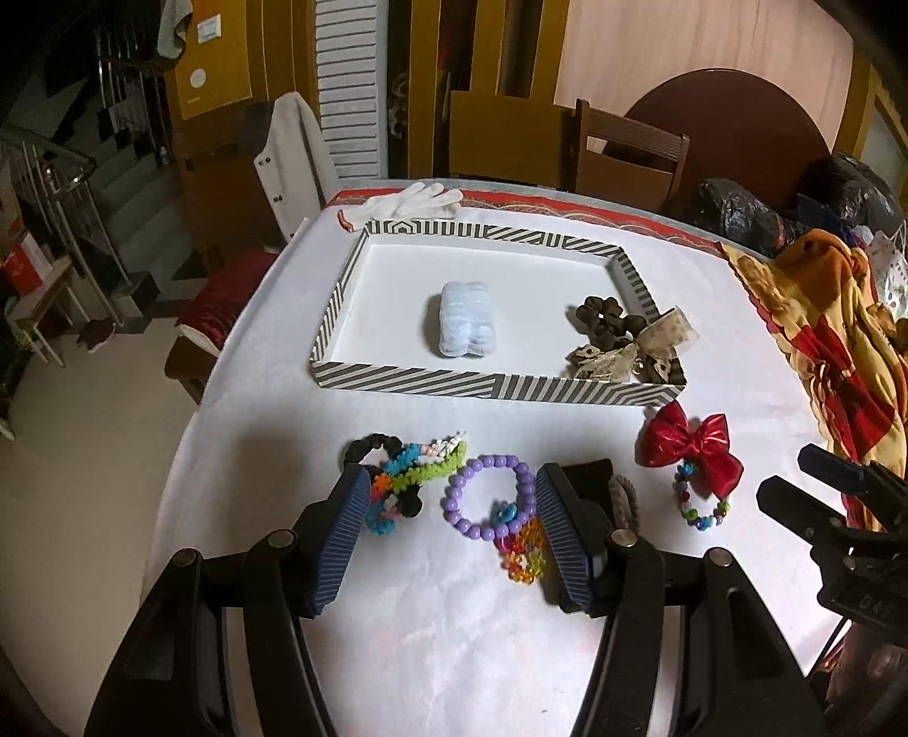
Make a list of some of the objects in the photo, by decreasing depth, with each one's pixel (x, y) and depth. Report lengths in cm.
1. brown wooden chair: [495, 134]; 81.4 cm
2. brown wooden chair: [604, 176]; 81.0 cm
3. brown wooden chair: [186, 363]; 71.1 cm
4. white glove: [420, 200]; 48.9 cm
5. light blue fluffy scrunchie: [466, 321]; 28.5 cm
6. beige ribbon bow: [657, 341]; 27.8 cm
7. striped white tray: [330, 371]; 26.6 cm
8. red satin bow: [668, 439]; 25.9 cm
9. colorful beaded bracelet: [688, 468]; 25.3 cm
10. purple beaded bracelet: [525, 505]; 22.8 cm
11. black hair tie: [409, 503]; 22.7 cm
12. colorful beaded bracelet: [522, 553]; 21.1 cm

